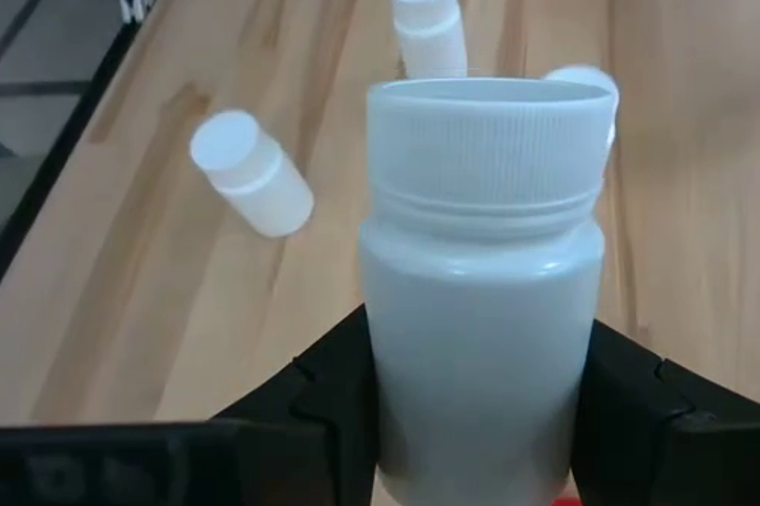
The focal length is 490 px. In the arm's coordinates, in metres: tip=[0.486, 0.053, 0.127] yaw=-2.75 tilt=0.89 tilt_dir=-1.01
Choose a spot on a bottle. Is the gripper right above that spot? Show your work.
Bottle: at (482, 281)
Where the gripper would land: (476, 323)
Offset right in the image ≈ 0.007 m
Offset up in the image ≈ -0.013 m, ignoring height (the point only appears above the landing spot because of the viewpoint)
Image right, in the arm's axes = (cos(yaw), sin(yaw)) = (cos(-2.75), sin(-2.75)) = (-0.924, -0.382)
Image up, in the arm's axes = (-sin(yaw), cos(yaw)) = (0.382, -0.924)
Move = offset right × image right + offset up × image up = 0.007 × (-0.924, -0.382) + (-0.013) × (0.382, -0.924) = (-0.011, 0.009) m
Goal = tip + move = (0.486, 0.053) + (-0.011, 0.009) = (0.475, 0.062) m
Length of the move = √((-0.011)² + 0.009²) = 0.014 m
Lined up (within 0.02 m)? 0.014 < 0.02, so yes
